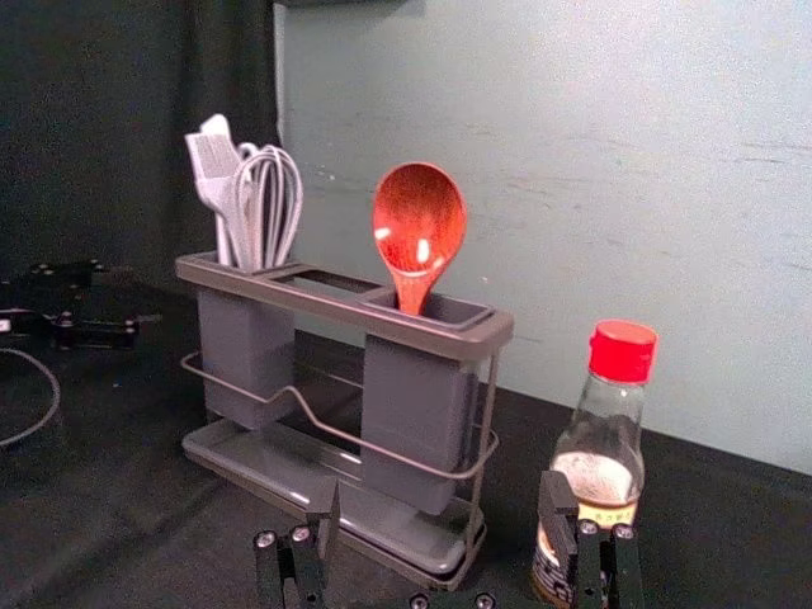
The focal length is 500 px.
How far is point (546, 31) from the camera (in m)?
0.72
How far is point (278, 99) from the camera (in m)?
0.95
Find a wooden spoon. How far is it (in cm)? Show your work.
Location: (419, 208)
Edges: (374, 238), (462, 238)
Size in the image = 462 − 374 = 88 px
Actual size ≈ 5.4 cm
Depth = focal length × actual size ÷ size in the image = 500 × 5.4 ÷ 88 = 30.7 cm
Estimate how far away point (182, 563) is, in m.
0.30
